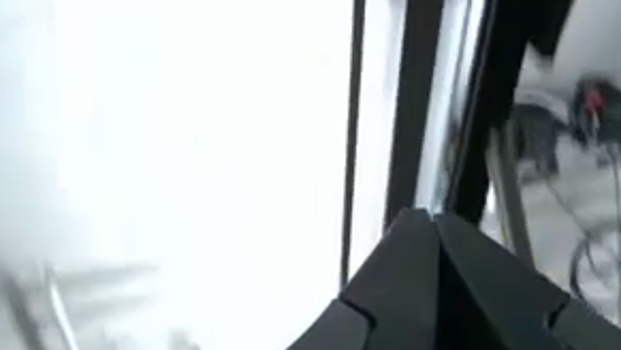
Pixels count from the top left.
Would the spot at pixel [165, 216] be more than 4.7 m from the camera in this shot?
Answer: nope
How far does the spot at pixel [180, 216] lie from the point of view of this shot?
Answer: 2.08 m
distance from camera to the spot at pixel [609, 146]?
Answer: 2.27 m
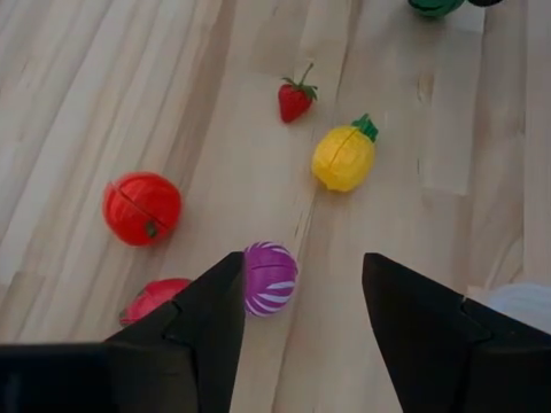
Would the spot at pixel [296, 353] be more than 0.6 m from the camera in this shot?
Answer: nope
How far does the spot at pixel [380, 37] lie from the point of view of this shot?
Answer: 0.39 m
distance from camera to the spot at pixel [269, 297]?
Answer: 0.26 m
